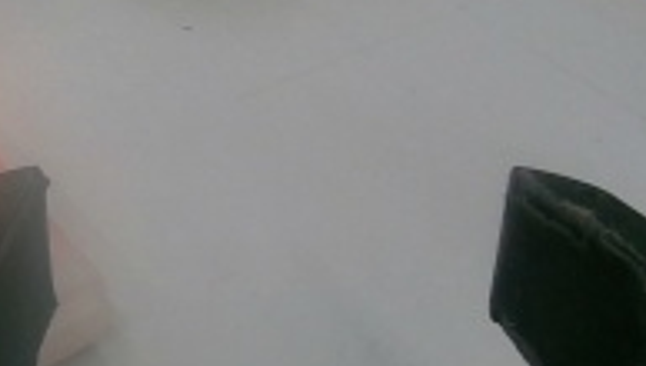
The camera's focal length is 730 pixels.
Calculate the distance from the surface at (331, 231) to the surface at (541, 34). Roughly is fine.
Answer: I'd say 17 cm.
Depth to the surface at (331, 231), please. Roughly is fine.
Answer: About 18 cm from the camera.
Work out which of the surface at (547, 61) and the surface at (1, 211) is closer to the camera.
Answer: The closer one is the surface at (1, 211).
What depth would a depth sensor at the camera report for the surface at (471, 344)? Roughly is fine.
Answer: The depth is 17 cm.
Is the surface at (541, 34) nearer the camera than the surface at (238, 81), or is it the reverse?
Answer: The surface at (238, 81) sits closer.
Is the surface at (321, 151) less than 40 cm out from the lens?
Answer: yes
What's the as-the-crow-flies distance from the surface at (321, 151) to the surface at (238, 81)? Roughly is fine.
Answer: Just about 4 cm.
